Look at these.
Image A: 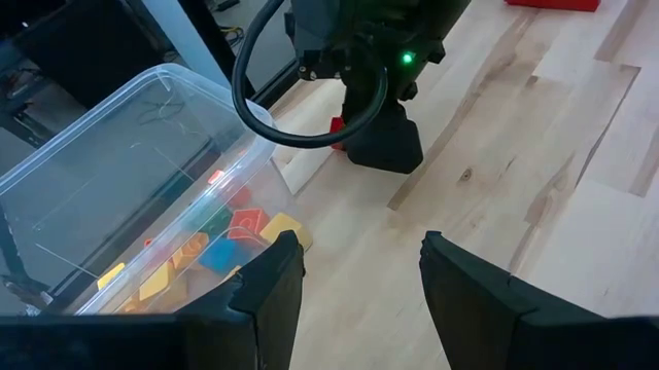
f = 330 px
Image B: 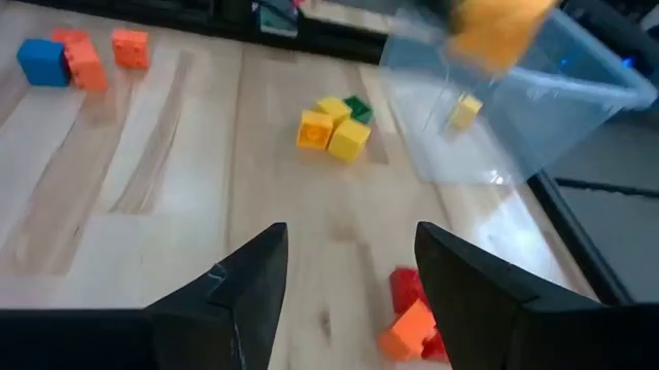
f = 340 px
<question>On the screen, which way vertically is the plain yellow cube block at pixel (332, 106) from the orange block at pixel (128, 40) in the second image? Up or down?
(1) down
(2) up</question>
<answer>(1) down</answer>
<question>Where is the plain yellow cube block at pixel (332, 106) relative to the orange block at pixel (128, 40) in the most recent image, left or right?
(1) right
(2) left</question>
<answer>(1) right</answer>
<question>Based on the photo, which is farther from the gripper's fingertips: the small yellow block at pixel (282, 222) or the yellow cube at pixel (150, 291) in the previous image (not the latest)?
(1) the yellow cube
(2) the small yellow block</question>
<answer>(2) the small yellow block</answer>
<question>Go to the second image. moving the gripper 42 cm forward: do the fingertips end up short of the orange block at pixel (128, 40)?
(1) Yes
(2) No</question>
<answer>(2) No</answer>
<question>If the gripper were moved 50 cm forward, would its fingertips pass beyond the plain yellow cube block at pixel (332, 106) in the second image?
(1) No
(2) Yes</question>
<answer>(2) Yes</answer>
